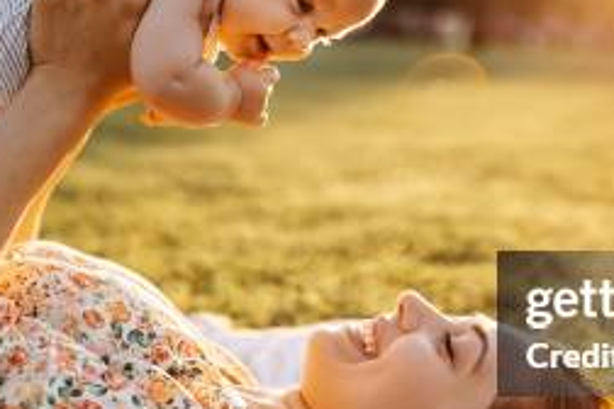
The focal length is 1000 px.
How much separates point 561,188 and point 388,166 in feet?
6.92

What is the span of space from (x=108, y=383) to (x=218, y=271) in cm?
351

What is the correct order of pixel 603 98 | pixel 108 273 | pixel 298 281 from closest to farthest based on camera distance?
pixel 108 273, pixel 298 281, pixel 603 98

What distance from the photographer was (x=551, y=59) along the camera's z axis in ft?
161

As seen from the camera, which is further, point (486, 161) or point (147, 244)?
point (486, 161)

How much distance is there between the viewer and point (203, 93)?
85.2 inches

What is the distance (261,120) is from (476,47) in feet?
193

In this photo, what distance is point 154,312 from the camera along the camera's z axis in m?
2.49

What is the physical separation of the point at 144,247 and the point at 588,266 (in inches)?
103

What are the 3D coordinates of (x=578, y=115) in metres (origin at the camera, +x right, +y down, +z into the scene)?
(5.19, -1.70, 18.87)

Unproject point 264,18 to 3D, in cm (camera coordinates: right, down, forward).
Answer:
(-11, -47, 250)

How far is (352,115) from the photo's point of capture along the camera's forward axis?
709 inches

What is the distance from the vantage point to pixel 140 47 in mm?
2113

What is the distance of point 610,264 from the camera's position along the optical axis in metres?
5.77

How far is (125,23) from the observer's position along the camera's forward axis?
209 centimetres

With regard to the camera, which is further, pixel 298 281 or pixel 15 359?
pixel 298 281

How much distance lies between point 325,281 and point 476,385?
3095 mm

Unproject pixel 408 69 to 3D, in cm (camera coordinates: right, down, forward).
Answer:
(372, -497, 3653)

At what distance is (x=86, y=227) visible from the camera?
21.9 ft

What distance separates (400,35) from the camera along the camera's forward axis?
74650 mm

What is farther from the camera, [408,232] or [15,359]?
[408,232]

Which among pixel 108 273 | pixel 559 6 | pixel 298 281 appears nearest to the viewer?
pixel 108 273

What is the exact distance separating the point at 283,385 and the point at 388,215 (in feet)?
14.0
